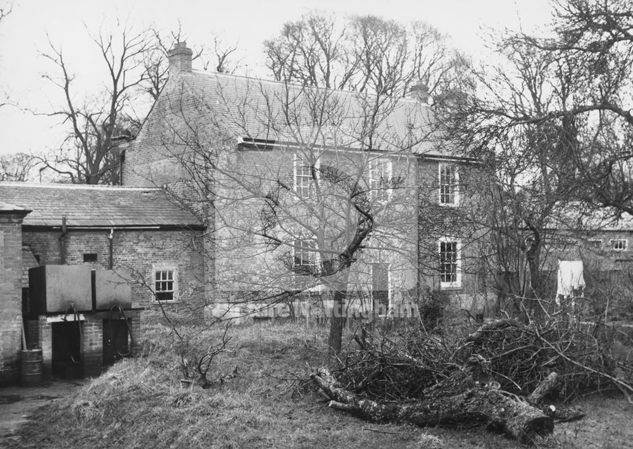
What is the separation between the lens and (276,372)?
12352 millimetres

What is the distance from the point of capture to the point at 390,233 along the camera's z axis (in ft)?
42.0

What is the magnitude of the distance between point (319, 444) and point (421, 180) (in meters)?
11.0

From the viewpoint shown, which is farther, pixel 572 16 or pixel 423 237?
pixel 423 237

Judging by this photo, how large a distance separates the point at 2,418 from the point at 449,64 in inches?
860

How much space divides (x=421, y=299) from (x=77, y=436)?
8.66 meters

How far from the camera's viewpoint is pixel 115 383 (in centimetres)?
1182

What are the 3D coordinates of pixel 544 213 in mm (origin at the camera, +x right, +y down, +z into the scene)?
(4533, -214, 14289)

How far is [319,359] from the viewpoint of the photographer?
13.2 metres

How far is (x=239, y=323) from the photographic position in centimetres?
1941

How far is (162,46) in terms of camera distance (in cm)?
3603

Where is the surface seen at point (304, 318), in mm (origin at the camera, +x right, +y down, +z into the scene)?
(-307, 2455, 18797)

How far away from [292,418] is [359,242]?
365 centimetres

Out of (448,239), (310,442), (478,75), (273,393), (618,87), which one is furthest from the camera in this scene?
(448,239)

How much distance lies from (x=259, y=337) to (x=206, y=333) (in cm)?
130

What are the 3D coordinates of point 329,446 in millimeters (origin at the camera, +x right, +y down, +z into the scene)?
(152, 2596, 8383)

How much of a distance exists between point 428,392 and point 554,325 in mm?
2350

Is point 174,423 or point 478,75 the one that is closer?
point 174,423

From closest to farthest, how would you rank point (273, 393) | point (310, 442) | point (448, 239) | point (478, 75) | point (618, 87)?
point (310, 442) → point (273, 393) → point (618, 87) → point (478, 75) → point (448, 239)

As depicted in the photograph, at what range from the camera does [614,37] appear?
13.2 meters

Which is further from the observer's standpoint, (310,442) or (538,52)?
(538,52)

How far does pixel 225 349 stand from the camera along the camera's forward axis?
13250 millimetres

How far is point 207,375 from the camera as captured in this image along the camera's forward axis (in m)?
11.8
